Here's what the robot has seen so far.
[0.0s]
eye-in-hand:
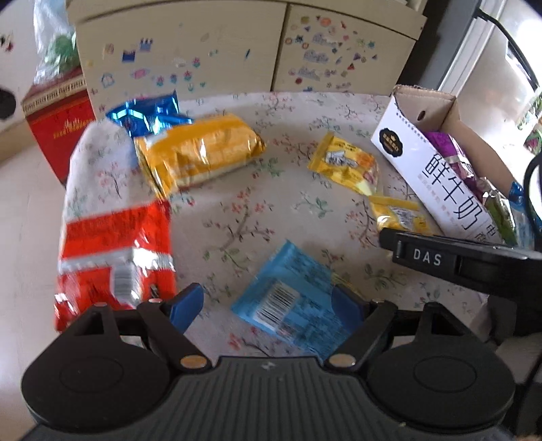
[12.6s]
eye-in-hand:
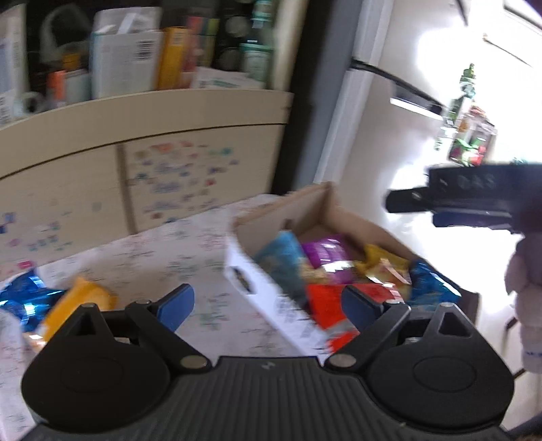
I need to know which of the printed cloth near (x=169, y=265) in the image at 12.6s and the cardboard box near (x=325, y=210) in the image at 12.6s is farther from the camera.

The cardboard box

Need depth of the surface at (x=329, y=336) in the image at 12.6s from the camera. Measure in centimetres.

About 19.7 cm

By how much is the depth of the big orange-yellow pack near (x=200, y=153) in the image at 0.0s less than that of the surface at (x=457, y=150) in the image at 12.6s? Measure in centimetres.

243.4 cm

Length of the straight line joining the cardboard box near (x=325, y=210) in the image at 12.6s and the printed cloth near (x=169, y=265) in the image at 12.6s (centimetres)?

About 25.3 cm

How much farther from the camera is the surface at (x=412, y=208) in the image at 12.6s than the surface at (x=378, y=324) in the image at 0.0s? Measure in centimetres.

7.7 cm

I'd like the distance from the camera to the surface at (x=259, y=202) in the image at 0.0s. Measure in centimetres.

About 22.3 cm

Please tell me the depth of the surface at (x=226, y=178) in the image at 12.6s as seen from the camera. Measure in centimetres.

About 40.8 cm

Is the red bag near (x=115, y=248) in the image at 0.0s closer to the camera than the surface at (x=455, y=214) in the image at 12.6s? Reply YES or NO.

NO

